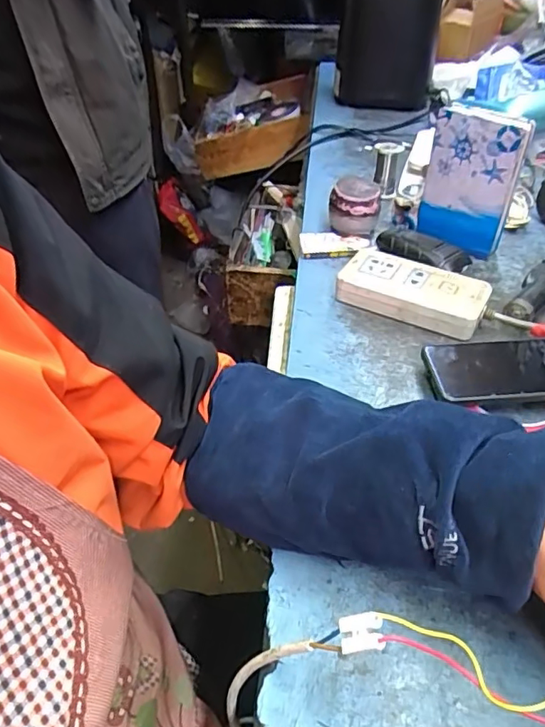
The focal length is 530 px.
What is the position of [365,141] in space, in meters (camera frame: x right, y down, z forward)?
(0.160, -0.369, 0.944)

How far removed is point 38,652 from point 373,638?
0.493ft

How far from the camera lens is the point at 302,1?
1659mm

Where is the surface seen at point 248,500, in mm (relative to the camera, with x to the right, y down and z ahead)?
(-14, 86, 325)

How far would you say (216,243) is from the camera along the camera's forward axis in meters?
2.163

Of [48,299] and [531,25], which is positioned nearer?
[48,299]

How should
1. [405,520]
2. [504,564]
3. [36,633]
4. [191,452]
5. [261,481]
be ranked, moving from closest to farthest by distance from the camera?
[36,633] → [504,564] → [405,520] → [261,481] → [191,452]

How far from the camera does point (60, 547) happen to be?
0.793 feet

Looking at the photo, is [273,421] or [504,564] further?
[273,421]

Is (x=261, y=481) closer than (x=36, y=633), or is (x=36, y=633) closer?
(x=36, y=633)

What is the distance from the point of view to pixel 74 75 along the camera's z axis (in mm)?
872

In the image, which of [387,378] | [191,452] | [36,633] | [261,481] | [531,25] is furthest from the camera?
[531,25]

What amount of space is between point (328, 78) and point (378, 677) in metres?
1.285

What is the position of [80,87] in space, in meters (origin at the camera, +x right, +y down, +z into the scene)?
(-0.287, -0.410, 0.884)

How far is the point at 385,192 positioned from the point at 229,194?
1448 millimetres

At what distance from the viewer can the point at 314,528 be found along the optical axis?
12.25 inches

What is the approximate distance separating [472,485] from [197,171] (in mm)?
2044

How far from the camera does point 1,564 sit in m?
0.211

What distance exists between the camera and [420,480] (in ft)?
0.910

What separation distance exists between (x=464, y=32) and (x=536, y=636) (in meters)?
1.356

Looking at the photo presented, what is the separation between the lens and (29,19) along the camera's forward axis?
79.5cm

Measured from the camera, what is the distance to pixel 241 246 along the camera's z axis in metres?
0.877

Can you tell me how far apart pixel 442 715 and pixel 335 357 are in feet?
1.037
